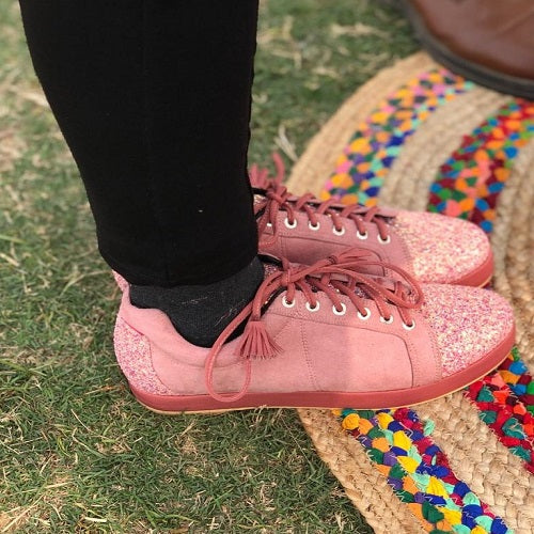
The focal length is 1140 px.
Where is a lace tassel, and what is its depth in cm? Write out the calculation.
Position in the image: (256, 342)
Opposite edges: (247, 323), (267, 357)
Apparent size = sqrt((267 - 247)**2 + (357 - 323)**2) = 39 px
True size ~ 2.5 cm
Distance from the camera = focal length * true size / apparent size = 1140 * 2.5 / 39 = 73.1 cm
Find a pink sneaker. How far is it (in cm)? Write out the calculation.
Position in the image: (319, 343)
Opposite edges: (121, 362), (512, 324)
Apparent size = sqrt((512 - 121)**2 + (362 - 324)**2) = 393 px
True size ~ 25.5 cm
Distance from the camera = focal length * true size / apparent size = 1140 * 25.5 / 393 = 74.0 cm
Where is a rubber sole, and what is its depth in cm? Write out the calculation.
Position in the image: (329, 396)
Opposite edges: (137, 399), (508, 351)
Apparent size = sqrt((508 - 137)**2 + (399 - 351)**2) = 374 px
True size ~ 24.7 cm
Distance from the camera = focal length * true size / apparent size = 1140 * 24.7 / 374 = 75.3 cm
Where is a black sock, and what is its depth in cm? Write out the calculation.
Position in the image: (202, 303)
Opposite edges: (134, 304), (255, 292)
Apparent size = sqrt((255 - 134)**2 + (304 - 292)**2) = 122 px
True size ~ 7.6 cm
Distance from the camera = focal length * true size / apparent size = 1140 * 7.6 / 122 = 71.0 cm
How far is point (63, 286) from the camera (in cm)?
85.6
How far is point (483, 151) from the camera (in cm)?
96.7
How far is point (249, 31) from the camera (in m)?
0.605
